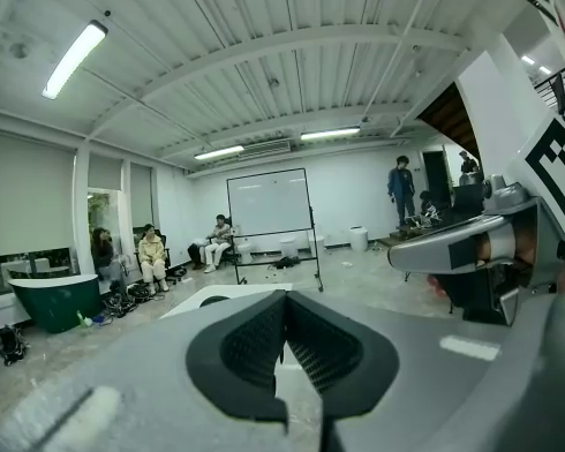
**Compute the depth of pixel x=421, y=189 in camera coordinates.**
3.80 m

**How far does pixel x=136, y=235 lie from the point of view of this shot?**
3.00 m

**depth from camera for pixel x=390, y=287**
1.93 m

**Which of pixel x=268, y=287 and pixel x=246, y=77 is the camera farther from?**
Pixel x=246, y=77

**So is pixel x=361, y=208 further from the camera than 9.3 m, would you say? (Y/N)**
N

**How far is pixel x=246, y=77 away from pixel x=136, y=235?**
3.56 m

